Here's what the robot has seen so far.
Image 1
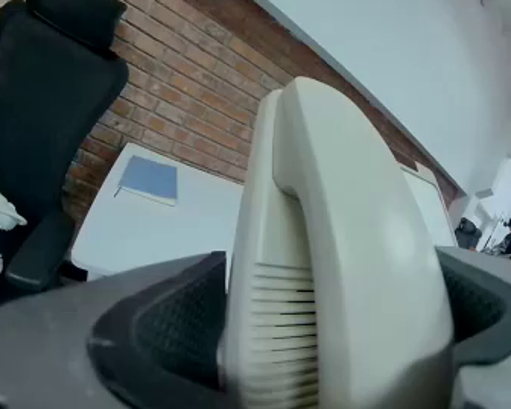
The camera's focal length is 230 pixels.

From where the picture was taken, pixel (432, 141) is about 49.5 inches away.
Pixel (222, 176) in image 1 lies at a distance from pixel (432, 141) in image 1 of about 56.0 inches.
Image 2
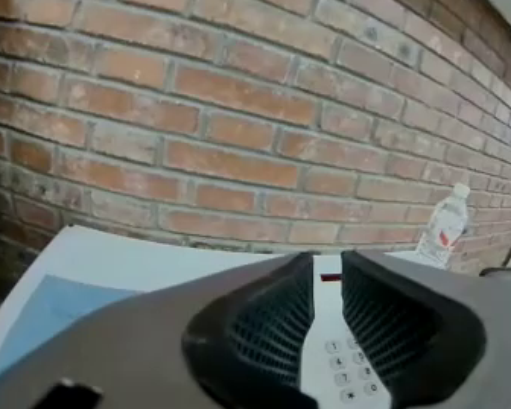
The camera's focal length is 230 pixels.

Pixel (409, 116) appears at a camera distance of 14.9 inches.
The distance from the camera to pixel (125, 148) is 14.3 inches.
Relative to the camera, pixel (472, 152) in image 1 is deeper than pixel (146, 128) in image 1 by 30.4 inches.
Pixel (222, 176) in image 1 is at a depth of 41.2 inches.
